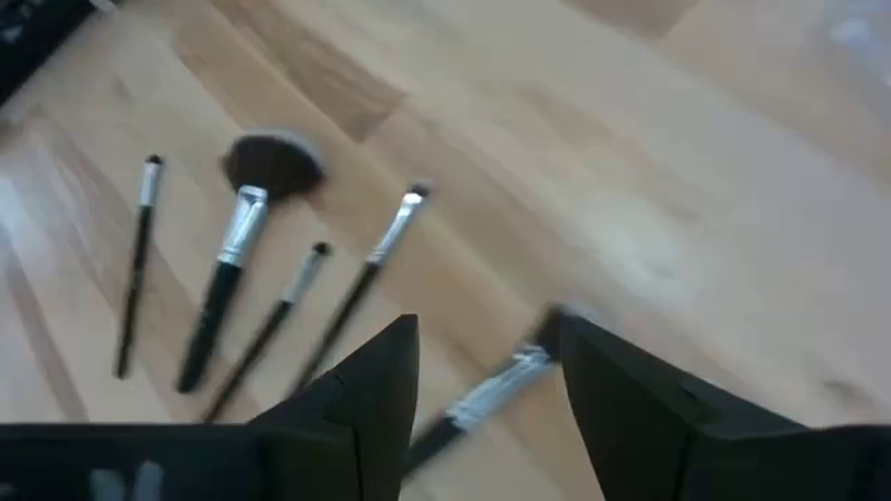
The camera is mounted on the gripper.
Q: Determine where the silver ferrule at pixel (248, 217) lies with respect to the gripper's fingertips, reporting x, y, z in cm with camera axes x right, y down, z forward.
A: (-12.1, -3.8, 14.3)
